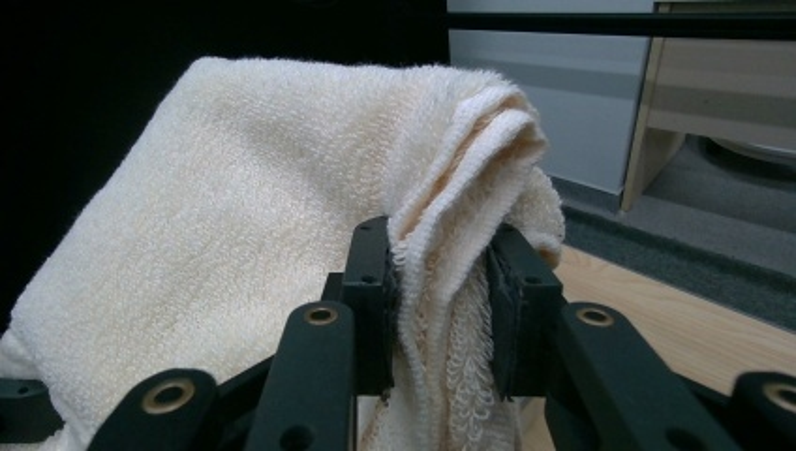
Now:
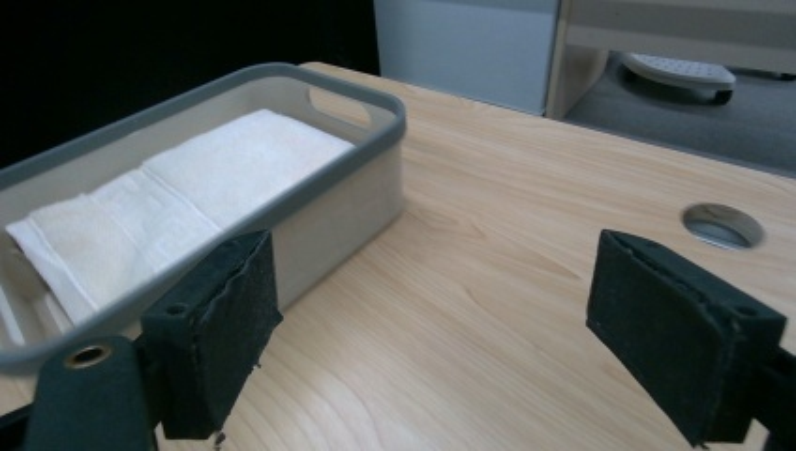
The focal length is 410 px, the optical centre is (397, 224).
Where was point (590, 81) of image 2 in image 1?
[669, 154]
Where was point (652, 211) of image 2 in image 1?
out of view
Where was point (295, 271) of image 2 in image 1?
out of view
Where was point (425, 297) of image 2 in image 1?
out of view
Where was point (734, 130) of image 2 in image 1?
out of view
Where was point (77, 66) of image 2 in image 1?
hidden
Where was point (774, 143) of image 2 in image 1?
out of view
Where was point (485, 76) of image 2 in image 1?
[560, 153]
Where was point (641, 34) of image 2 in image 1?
[733, 121]
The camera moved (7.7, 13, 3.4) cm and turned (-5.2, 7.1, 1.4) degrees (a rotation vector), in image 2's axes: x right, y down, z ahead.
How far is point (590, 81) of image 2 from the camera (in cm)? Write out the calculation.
In image 1: (669, 154)
Lens distortion: small
Corrected for the turn = (669, 154) rotated by (5.2, -7.1, -1.4) degrees = (603, 116)
Disparity in y = 116 - 81 = 35 px
Pixels from centre = 116 - 224 = -108 px
Depth = (focal length * move down - pixels from centre * move ahead) / disparity = (410 * 13 - (-108) * 3.4) / 35 = (5330 - (-367.2)) / 35 = 5697.2 / 35 = 162.8 cm
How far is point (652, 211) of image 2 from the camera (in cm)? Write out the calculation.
In image 1: out of view, so can't triangulate
Estimated depth: about 31.0 cm
